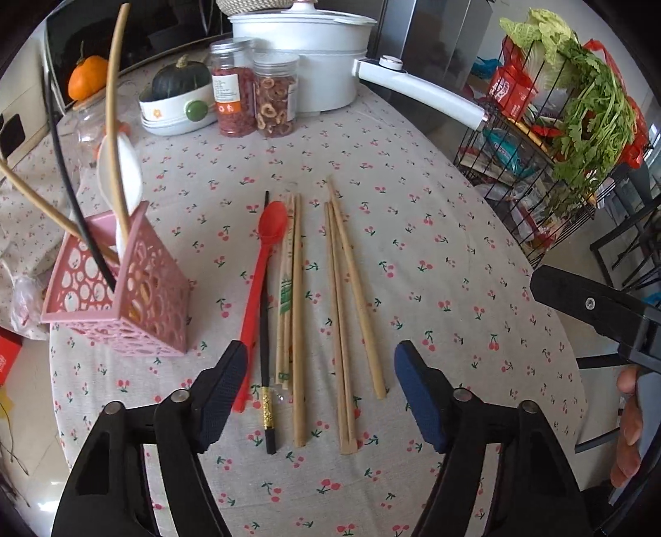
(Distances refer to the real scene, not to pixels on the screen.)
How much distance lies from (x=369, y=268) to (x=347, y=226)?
52mm

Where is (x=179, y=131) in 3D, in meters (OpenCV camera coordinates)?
(-0.219, -0.226, 0.294)

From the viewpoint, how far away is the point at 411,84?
269 millimetres

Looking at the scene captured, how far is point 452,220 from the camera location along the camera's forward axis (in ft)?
0.906

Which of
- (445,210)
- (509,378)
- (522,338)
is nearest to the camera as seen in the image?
(509,378)

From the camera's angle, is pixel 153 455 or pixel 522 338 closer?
pixel 153 455

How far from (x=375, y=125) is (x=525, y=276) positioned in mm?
324

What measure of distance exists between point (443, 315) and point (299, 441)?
0.543ft

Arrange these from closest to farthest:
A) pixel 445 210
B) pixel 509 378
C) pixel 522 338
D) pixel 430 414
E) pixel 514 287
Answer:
pixel 430 414, pixel 509 378, pixel 522 338, pixel 514 287, pixel 445 210

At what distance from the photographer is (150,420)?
0.055 meters

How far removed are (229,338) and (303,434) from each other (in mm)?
94

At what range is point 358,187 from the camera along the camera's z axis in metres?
0.285

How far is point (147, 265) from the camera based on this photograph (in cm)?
13.0

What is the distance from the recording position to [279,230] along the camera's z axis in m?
0.231

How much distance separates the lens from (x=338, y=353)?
19.3 centimetres

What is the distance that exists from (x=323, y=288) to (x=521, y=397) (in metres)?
0.229

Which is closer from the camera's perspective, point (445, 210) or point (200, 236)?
point (200, 236)

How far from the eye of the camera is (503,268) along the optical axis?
0.812 feet

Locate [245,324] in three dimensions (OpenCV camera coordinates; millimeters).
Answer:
(-60, 35, 190)

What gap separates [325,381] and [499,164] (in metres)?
0.483

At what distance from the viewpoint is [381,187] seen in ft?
0.950

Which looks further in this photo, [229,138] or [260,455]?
[229,138]

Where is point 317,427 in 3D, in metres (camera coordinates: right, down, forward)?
(-0.004, 0.109, 0.165)
